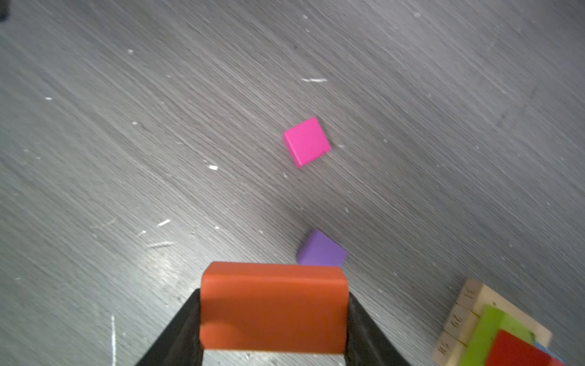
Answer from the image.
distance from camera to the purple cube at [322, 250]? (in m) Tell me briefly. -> The depth of the purple cube at [322, 250] is 0.159 metres.
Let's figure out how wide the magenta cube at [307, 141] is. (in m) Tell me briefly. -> Width-wise, the magenta cube at [307, 141] comes in at 0.032 metres.
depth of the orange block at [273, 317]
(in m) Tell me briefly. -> The depth of the orange block at [273, 317] is 0.081 metres.
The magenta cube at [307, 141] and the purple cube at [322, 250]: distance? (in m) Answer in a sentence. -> The real-world distance between the magenta cube at [307, 141] and the purple cube at [322, 250] is approximately 0.081 metres.
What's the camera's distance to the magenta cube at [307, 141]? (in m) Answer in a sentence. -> The distance from the camera to the magenta cube at [307, 141] is 0.164 metres.
